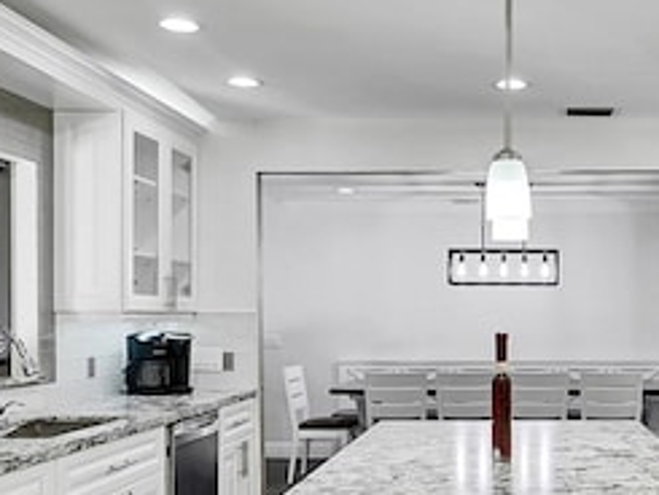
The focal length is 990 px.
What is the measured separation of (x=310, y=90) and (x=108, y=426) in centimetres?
196

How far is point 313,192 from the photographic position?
9495 millimetres

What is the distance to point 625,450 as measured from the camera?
109 inches

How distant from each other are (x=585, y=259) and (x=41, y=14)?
663 cm

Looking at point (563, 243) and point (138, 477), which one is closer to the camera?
point (138, 477)

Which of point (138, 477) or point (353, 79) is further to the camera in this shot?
point (353, 79)

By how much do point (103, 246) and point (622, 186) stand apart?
17.5ft

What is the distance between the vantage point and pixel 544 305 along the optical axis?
31.3ft

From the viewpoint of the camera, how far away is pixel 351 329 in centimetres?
964

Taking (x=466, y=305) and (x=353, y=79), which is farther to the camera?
(x=466, y=305)

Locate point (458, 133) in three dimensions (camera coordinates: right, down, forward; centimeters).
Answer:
(71, -62, 545)

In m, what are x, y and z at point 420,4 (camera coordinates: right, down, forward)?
(0.32, -0.83, 3.49)

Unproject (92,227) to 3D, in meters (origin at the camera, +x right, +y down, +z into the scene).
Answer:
(-0.99, -0.07, 4.56)

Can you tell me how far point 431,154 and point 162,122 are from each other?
4.57ft

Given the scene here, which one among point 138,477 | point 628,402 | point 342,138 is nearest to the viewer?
point 138,477

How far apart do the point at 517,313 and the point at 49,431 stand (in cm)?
629

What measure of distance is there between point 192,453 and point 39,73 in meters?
1.64

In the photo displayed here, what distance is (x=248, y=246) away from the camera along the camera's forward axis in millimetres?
5601

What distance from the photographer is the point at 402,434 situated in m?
3.31

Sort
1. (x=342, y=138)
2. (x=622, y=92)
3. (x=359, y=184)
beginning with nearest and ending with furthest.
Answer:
(x=622, y=92)
(x=342, y=138)
(x=359, y=184)

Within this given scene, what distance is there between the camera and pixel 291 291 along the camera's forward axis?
9.80 m

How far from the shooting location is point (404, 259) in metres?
9.66

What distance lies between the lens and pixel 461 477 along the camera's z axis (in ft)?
7.73
